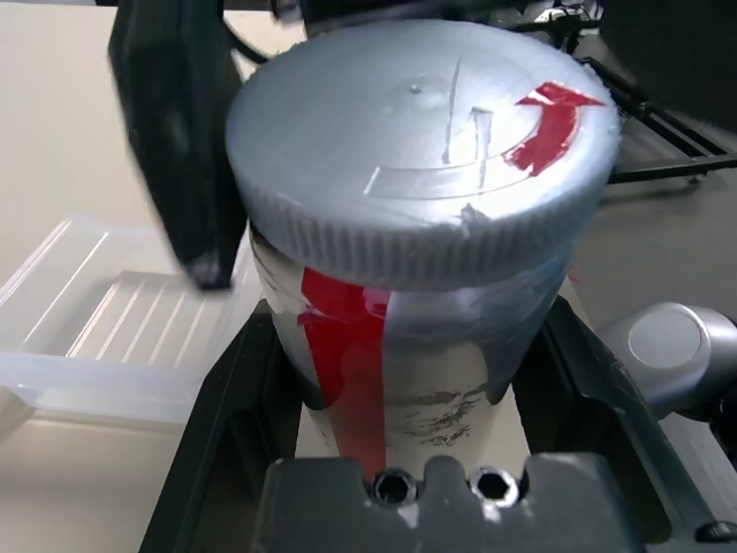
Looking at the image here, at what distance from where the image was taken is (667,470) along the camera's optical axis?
71mm

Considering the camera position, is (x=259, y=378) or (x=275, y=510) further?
(x=259, y=378)

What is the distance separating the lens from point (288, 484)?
6.5 centimetres

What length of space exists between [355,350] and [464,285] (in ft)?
0.077

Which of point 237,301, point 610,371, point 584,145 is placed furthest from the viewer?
point 237,301

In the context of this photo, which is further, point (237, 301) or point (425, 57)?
point (237, 301)

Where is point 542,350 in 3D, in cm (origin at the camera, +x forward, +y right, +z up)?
(9.4, 3.6, -1.5)

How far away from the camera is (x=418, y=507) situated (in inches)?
2.35

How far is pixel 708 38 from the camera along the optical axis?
0.267 ft

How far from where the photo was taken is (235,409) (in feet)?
0.271

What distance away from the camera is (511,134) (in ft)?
0.202

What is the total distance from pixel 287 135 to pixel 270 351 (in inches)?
1.86

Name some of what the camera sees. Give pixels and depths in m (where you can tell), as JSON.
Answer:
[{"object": "silver-grey bottle", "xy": [397, 347], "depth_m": 0.072}, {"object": "clear plastic box", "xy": [105, 334]}]

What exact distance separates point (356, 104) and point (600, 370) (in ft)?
0.214

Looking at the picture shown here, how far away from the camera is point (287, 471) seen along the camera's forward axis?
6.6cm

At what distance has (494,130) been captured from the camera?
62 mm

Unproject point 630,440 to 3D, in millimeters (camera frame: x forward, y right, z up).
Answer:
(75, 43, -27)

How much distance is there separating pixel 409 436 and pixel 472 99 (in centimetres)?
6.6
